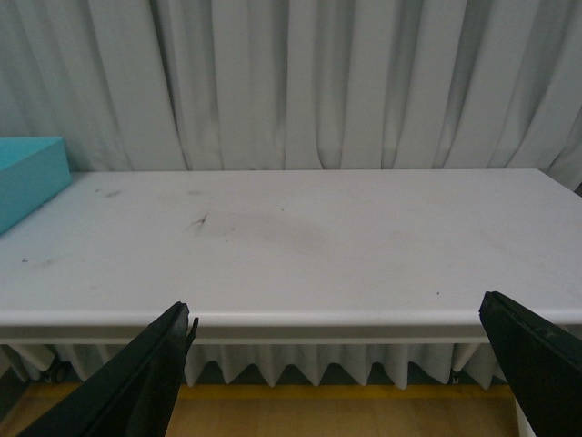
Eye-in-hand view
Question: What is the distance between the point at (501, 162) and the point at (60, 103), measured point to point, in inches? Leave out the unit.
Answer: 34.7

Question: Say the depth of the point at (286, 233). I need it in inches. Leave out the unit.
Answer: 23.4

Question: Which lies at the greater depth: the point at (25, 263) or the point at (53, 113)?
Answer: point at (53, 113)

Question: Distance, the point at (299, 317) to the point at (286, 233), in inches? Leave out the unit.
Answer: 7.0

Question: What depth does the camera see the point at (60, 103) at, in inches? Leave out the unit.
Answer: 26.2

Question: Please identify which of the point at (299, 317) and the point at (501, 162) is nearest the camera.
Answer: point at (299, 317)

Question: Now find how far the point at (53, 113) is from the point at (25, 263). I need it in inches. Leave out the unit.
Answer: 12.0

